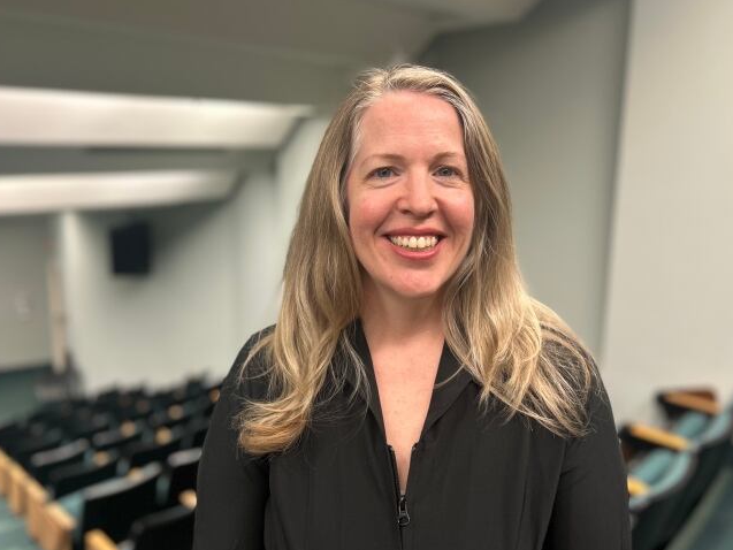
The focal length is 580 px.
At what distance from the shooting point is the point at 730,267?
350 centimetres

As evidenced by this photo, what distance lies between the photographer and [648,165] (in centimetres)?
380

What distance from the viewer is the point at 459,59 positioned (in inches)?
197

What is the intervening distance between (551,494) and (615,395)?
366 cm

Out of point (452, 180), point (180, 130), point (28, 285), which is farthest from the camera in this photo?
point (28, 285)

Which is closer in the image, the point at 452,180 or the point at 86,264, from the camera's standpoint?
the point at 452,180

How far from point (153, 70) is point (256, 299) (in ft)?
11.3

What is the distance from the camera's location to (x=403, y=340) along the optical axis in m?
0.97

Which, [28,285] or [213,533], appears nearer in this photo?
[213,533]

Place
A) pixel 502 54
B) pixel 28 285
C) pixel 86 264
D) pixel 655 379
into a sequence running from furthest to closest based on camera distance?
pixel 28 285 > pixel 86 264 > pixel 502 54 > pixel 655 379

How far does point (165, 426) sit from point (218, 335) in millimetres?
2759

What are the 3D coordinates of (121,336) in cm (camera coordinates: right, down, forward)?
(-431, 109, 1015)

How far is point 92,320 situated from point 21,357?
3.30 metres

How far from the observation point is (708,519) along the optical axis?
290 centimetres

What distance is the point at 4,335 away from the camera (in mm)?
12258

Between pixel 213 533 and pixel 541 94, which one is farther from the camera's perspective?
pixel 541 94

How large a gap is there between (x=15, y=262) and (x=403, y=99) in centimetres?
1343

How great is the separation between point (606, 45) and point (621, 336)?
205cm

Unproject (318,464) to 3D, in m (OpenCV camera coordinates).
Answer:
(-0.07, 0.29, 0.89)

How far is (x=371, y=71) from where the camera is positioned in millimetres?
955

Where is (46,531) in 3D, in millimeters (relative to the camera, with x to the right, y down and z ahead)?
(-1859, 1488, 3342)

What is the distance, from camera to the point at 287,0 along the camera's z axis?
12.4ft

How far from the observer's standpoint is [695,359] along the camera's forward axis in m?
3.71
